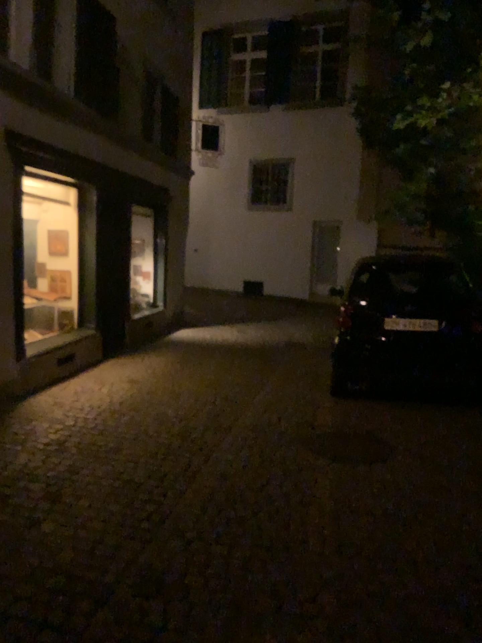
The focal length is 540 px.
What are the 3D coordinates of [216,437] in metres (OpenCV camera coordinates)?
(-0.20, 1.02, 4.51)

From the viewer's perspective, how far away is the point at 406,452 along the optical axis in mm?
4219

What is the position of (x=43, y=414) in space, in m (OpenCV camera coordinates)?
(-1.72, 0.87, 4.73)

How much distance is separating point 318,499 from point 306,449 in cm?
89

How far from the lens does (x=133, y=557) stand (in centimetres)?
272

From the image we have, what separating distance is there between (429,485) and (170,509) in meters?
1.73

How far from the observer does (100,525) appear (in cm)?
300

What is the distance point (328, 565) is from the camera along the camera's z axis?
2.69 meters

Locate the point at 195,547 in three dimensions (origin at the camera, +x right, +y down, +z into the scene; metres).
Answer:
(-0.23, 1.22, 2.83)

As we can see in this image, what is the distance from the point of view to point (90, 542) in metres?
2.83

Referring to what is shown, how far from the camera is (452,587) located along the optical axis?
2.50 metres

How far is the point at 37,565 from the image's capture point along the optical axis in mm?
2613

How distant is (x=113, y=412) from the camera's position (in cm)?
493

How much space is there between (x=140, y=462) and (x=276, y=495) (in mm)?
1045

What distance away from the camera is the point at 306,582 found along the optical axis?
100 inches
